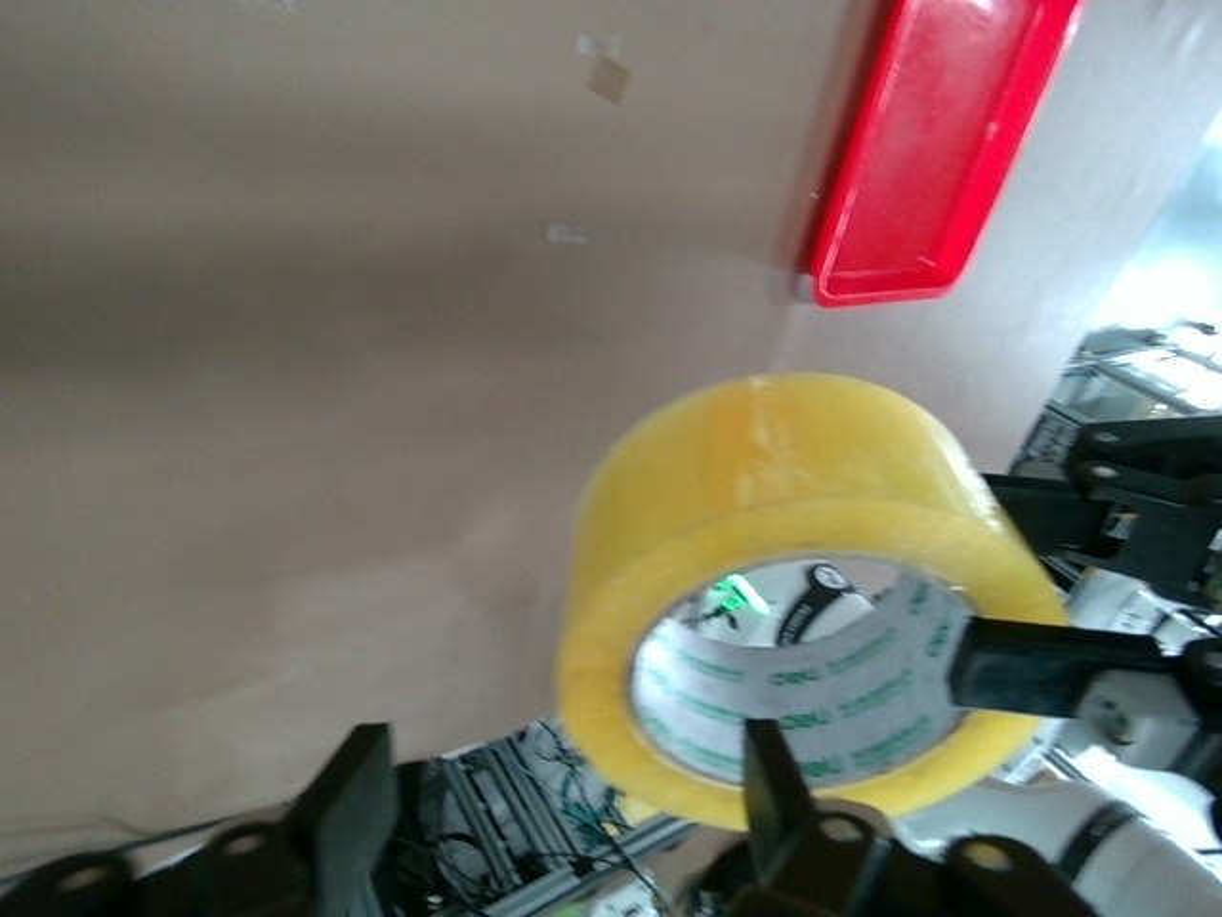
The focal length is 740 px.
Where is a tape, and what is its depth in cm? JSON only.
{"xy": [766, 491], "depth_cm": 20.1}
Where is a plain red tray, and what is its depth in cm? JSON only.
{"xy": [961, 75], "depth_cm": 74.6}
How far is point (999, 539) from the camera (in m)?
0.203
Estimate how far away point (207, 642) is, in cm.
60.4
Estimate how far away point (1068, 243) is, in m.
1.090
